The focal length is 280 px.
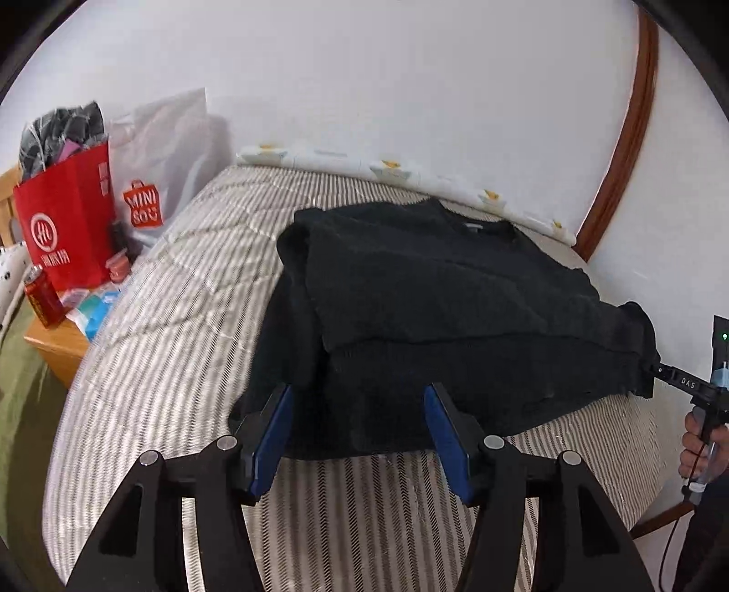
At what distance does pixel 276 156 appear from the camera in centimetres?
44.2

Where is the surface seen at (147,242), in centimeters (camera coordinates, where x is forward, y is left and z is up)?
(42.8, 42.4, 14.6)

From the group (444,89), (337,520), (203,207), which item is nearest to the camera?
(337,520)

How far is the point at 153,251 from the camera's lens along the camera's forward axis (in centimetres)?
23.5

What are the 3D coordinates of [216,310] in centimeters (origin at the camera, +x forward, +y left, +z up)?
(20.3, 11.5, 0.4)

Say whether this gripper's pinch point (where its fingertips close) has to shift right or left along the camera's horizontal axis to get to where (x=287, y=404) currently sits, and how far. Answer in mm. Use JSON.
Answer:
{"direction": "left", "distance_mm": 27}

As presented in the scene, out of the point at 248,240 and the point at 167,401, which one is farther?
the point at 248,240

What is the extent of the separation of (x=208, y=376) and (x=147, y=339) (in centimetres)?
6.4

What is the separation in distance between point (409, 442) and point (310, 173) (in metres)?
0.490

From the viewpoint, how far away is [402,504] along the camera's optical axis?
0.133 meters

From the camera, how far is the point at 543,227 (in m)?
0.588

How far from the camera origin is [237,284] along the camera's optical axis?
22.8 cm

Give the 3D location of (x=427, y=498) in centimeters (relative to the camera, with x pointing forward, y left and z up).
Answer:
(13.7, -3.9, -10.8)

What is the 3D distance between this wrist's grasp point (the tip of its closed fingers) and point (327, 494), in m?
0.064

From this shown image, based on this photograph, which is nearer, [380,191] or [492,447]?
[492,447]

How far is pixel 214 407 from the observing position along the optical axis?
14.9 centimetres

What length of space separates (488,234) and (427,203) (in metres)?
0.126

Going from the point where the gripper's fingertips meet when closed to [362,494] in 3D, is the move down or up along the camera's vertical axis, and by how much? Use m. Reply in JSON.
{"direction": "down", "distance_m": 0.064}

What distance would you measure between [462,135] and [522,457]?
624 mm

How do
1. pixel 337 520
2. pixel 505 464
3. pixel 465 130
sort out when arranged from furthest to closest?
pixel 465 130 > pixel 337 520 > pixel 505 464

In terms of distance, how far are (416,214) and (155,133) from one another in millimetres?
459

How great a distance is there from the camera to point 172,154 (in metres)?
0.346

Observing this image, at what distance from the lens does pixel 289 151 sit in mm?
452

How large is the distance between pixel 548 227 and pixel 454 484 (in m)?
0.752

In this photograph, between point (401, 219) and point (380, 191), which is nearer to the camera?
point (401, 219)

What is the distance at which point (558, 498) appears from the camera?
1.93 inches

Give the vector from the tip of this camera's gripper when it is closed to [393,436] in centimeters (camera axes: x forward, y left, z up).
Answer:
(1.1, -1.8, -3.0)
